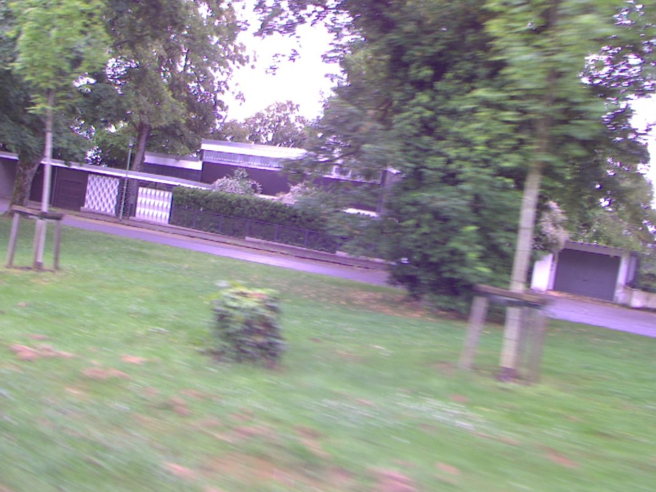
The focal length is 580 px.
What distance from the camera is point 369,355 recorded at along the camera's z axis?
7.12 metres

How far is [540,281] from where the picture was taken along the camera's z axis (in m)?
26.7

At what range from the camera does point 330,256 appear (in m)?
30.8

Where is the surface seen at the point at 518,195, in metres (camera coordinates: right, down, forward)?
(3.96, -1.00, 12.08)

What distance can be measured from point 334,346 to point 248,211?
28026 millimetres

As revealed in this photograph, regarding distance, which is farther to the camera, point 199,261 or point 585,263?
point 585,263

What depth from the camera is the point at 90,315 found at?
24.5 ft

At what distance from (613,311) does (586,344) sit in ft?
45.0

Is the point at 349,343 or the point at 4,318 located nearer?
the point at 4,318

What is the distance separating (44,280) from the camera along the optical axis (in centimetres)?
976

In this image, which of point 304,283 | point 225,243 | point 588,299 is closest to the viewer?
point 304,283

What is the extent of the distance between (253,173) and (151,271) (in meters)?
29.9

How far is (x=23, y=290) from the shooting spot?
8.43m

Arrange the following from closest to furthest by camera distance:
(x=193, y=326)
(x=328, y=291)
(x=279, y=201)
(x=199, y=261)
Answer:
(x=193, y=326)
(x=328, y=291)
(x=199, y=261)
(x=279, y=201)

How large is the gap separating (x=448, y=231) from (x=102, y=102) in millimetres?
13186

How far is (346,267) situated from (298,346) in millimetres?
19986

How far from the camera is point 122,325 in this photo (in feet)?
23.8

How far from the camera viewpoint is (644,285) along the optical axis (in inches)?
984

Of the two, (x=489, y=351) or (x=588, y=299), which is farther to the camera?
(x=588, y=299)

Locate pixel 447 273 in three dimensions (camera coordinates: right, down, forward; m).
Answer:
(2.32, 0.52, 11.30)

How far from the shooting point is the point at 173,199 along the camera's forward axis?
37957 millimetres

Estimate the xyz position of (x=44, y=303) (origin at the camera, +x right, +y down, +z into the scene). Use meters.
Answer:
(-3.73, 0.73, 7.73)

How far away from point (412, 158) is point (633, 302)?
17.8 metres
